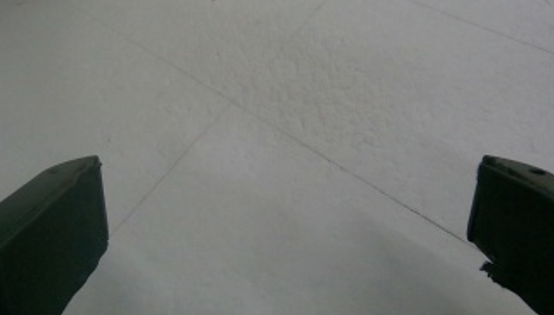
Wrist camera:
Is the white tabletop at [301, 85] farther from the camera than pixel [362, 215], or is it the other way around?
The white tabletop at [301, 85] is more distant.

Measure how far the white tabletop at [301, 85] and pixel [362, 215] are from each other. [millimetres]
I get 62 mm.

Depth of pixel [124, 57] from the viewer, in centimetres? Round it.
Depth: 18 cm.

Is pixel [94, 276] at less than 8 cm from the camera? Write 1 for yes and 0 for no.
0

